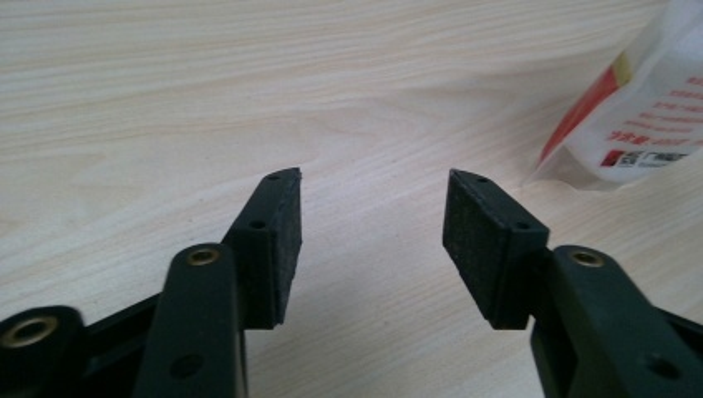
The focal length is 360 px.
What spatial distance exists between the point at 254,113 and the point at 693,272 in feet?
0.69

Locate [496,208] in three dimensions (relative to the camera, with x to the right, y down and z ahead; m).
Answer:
(0.035, 0.002, 0.084)

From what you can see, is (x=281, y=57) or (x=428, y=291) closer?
(x=428, y=291)

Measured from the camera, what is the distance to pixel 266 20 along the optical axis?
20.0 centimetres

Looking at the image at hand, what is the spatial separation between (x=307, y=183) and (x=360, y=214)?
26mm

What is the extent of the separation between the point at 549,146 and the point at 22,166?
0.713 feet

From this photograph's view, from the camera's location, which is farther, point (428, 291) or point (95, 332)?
point (428, 291)

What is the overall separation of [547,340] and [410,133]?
0.12 metres

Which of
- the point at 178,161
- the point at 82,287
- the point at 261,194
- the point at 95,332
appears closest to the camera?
the point at 95,332

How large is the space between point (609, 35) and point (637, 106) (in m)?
0.17

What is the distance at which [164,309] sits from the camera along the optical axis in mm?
59

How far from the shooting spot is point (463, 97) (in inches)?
7.67

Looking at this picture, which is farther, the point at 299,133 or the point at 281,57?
the point at 281,57

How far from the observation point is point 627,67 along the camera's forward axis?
127 mm

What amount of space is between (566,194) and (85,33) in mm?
245

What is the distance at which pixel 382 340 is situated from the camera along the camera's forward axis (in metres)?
0.12

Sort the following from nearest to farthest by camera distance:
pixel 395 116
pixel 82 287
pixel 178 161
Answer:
pixel 82 287 → pixel 178 161 → pixel 395 116

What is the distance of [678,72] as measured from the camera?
0.12m

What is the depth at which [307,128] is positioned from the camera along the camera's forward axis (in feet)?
0.54

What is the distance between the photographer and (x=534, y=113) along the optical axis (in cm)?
19.8

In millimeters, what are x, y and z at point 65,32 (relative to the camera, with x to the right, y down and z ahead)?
(-136, -80, 171)

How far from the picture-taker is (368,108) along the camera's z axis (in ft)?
0.58

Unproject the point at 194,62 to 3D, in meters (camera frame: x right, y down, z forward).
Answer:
(-0.076, -0.067, 0.175)
